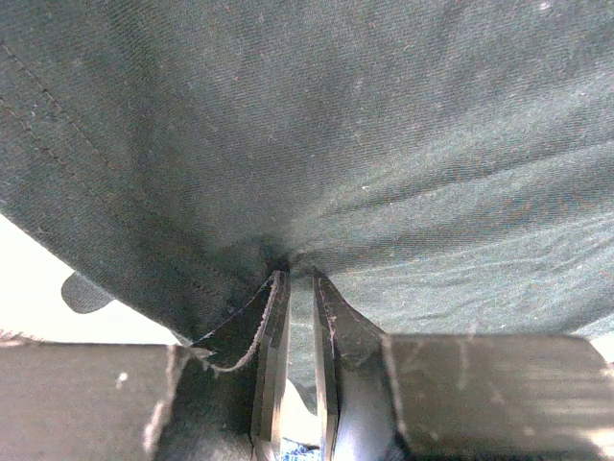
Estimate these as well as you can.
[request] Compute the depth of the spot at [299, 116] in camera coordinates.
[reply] 10.7cm
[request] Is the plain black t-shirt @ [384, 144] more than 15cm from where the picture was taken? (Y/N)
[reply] N
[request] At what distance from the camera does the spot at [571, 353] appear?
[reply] 3.4cm
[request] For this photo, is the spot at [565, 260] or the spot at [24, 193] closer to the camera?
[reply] the spot at [24, 193]
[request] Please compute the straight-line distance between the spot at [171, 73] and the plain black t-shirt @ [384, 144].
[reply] 6.2cm
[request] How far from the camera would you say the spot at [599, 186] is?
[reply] 12.4cm
